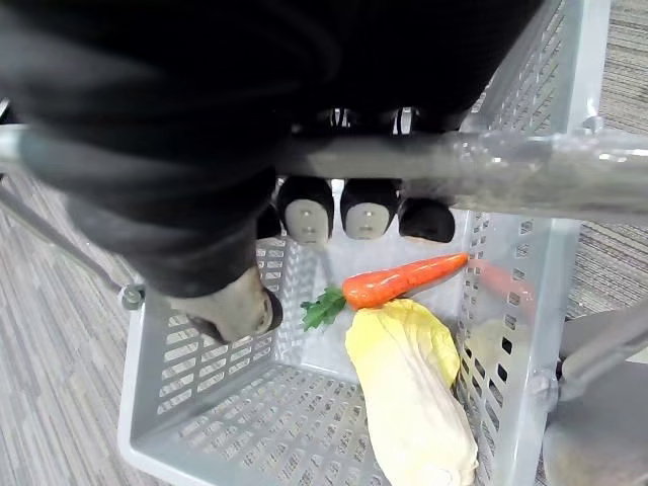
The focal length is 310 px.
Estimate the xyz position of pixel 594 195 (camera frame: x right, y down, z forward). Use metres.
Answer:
(0.068, -0.014, 0.074)

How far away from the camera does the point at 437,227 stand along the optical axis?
0.099 m

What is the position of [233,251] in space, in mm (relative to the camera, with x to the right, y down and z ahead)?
(-20, 0, 72)

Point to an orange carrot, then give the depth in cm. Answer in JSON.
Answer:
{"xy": [405, 278], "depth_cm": 32.4}

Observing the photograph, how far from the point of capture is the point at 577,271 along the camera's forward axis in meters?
0.485

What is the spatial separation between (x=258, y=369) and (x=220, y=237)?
0.331 m

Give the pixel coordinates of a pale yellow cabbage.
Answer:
(410, 394)

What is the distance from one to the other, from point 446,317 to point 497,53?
1.050 ft

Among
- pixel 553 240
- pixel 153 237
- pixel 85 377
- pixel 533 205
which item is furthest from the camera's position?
pixel 85 377

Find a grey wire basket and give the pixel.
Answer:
(192, 375)

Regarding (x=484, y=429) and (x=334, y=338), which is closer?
(x=484, y=429)

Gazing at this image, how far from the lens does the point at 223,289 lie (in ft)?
0.262

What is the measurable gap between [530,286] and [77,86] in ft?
0.676

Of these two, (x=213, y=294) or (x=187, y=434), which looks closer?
(x=213, y=294)

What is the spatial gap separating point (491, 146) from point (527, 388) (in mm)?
148

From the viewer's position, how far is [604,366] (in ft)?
0.470

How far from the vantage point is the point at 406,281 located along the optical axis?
1.063 ft

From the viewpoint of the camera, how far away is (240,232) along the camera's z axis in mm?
70

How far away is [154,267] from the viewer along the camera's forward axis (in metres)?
0.069

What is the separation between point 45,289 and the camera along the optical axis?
986 mm
